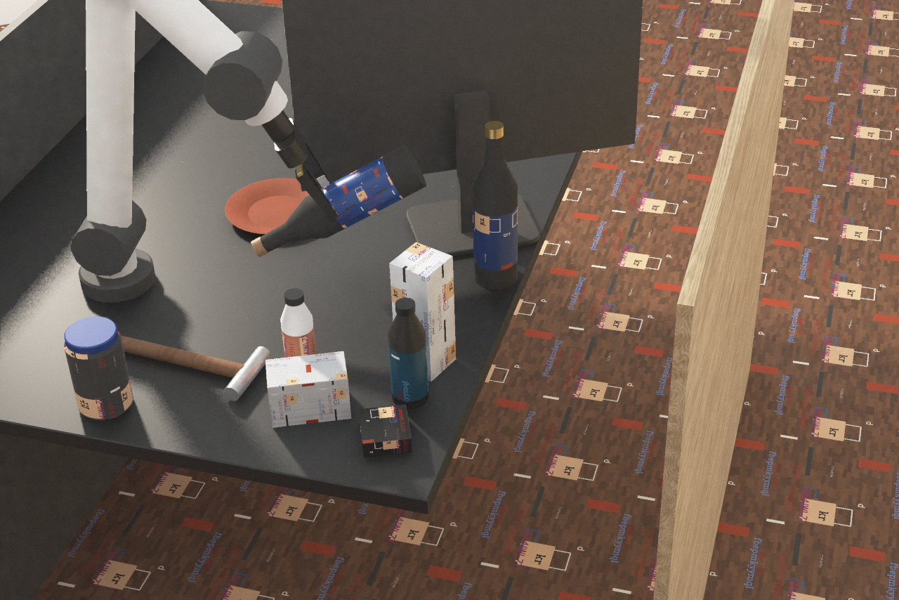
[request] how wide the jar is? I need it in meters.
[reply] Approximately 0.08 m.
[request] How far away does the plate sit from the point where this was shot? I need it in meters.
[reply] Maybe 2.76 m.
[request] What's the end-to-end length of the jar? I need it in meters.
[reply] Around 0.16 m, longest side.
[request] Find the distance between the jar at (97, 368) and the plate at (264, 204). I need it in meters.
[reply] 0.64 m or so.
